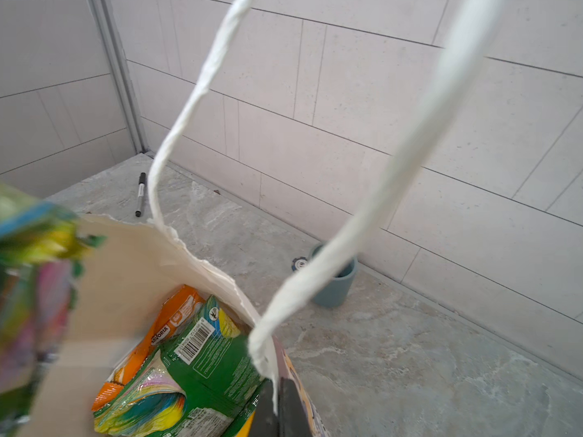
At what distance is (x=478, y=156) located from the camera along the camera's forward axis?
1.231ft

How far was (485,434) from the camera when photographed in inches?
13.62

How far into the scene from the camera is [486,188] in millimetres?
387

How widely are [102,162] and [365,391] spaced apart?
79.6cm

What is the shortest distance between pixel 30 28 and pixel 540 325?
1.018 m

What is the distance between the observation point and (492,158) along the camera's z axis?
368mm

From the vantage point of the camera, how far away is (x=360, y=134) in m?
0.444

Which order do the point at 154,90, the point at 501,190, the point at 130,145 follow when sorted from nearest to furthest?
the point at 501,190, the point at 154,90, the point at 130,145

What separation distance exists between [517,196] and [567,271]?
0.119m

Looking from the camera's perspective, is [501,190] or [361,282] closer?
[501,190]

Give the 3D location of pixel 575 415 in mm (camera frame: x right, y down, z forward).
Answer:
(386, 251, 377)

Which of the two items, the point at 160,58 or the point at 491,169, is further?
the point at 160,58

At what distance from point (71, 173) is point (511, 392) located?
972mm

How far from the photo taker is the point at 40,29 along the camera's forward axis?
54.6cm

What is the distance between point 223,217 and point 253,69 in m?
0.266

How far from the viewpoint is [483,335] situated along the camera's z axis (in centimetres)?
45.0

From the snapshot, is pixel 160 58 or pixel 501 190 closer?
pixel 501 190

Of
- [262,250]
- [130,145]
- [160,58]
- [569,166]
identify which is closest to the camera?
[569,166]

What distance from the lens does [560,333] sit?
42.2 cm

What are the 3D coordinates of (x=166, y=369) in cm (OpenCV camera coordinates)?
(-9.0, 10.1, 18.7)

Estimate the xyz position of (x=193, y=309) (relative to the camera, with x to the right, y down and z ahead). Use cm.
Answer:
(-7.7, 6.7, 20.6)

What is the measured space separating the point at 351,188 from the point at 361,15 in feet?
0.756

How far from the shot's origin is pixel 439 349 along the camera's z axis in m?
0.422
